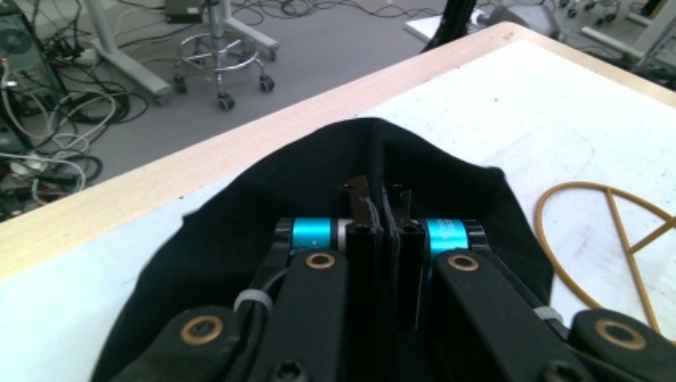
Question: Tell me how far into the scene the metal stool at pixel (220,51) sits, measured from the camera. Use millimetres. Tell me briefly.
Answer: About 1363 millimeters from the camera.

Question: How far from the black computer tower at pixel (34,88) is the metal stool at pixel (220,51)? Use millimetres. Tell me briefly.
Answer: roughly 633 millimeters

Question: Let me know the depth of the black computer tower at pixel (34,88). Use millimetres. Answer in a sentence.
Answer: Its depth is about 1163 millimeters.

